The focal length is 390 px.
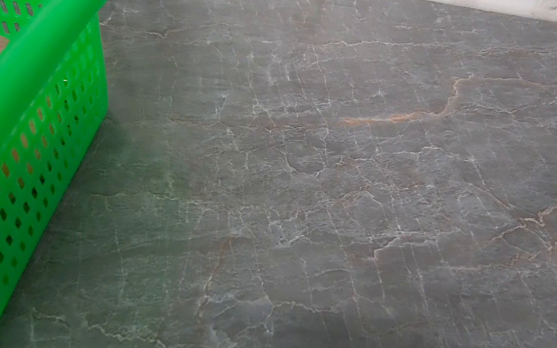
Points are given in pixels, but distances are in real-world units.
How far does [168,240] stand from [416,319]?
5.13 inches

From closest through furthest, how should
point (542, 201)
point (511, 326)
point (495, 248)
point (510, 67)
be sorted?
point (511, 326)
point (495, 248)
point (542, 201)
point (510, 67)

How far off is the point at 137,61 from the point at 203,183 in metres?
0.120

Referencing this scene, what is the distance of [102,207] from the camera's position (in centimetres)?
22.1

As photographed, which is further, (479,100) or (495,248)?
(479,100)

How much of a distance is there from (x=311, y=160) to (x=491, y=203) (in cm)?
11.2

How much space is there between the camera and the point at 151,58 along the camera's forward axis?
302 millimetres

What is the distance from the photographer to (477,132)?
10.37 inches

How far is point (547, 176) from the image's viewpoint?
240 mm

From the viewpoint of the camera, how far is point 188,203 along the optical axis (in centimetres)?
22.3

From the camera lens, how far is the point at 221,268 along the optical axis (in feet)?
0.654

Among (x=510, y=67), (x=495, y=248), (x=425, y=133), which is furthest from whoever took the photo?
(x=510, y=67)

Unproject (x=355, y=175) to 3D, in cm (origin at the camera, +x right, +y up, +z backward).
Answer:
(4.8, -0.1, -23.6)

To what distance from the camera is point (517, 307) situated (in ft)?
0.610

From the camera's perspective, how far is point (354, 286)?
7.61 inches

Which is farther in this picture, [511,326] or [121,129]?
[121,129]

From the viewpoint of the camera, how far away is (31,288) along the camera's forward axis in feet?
0.633

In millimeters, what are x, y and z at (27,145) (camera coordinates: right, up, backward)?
(-102, 10, -173)

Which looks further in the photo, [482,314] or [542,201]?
[542,201]

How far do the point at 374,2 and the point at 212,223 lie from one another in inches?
10.25

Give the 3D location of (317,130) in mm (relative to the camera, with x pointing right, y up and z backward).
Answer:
(28, 27, -260)

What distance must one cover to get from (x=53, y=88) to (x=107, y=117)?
77 mm

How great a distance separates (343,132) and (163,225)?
0.406 ft
